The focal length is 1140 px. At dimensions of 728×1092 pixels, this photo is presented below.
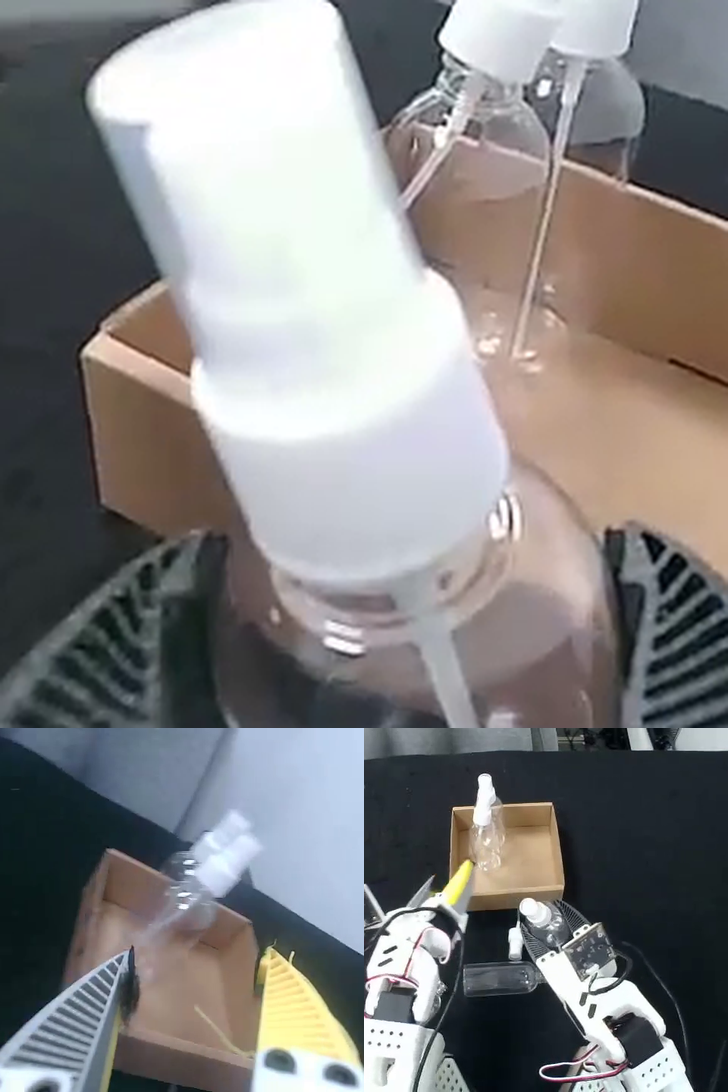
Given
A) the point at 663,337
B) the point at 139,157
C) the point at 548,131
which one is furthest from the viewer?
the point at 663,337

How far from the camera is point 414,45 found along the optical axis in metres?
0.475

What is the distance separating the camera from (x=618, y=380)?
33.7cm

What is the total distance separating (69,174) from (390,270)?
12.31 inches

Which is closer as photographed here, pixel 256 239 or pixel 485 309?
pixel 256 239

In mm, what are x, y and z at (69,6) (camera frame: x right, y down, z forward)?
(-35, -43, 138)

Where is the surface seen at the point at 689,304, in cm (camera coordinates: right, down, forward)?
(9.6, -1.7, 33.0)

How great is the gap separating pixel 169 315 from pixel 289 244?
0.639 feet

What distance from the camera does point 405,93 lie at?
1.471 ft

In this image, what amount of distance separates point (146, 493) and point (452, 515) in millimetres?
180

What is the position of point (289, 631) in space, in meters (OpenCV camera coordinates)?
(-0.007, 0.026, 0.110)

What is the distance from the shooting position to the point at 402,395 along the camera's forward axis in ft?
0.305

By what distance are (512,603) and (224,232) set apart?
46 mm

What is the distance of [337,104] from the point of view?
3.34 inches

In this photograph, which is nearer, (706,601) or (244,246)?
(244,246)

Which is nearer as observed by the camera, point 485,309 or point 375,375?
point 375,375

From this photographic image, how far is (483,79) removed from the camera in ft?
0.840

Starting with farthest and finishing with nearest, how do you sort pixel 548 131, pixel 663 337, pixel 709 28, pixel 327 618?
pixel 709 28
pixel 663 337
pixel 548 131
pixel 327 618

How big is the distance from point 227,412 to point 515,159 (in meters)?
0.185

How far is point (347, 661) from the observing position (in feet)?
0.352

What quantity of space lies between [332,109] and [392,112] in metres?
0.363

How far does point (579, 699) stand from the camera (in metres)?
0.110

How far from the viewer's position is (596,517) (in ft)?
0.976
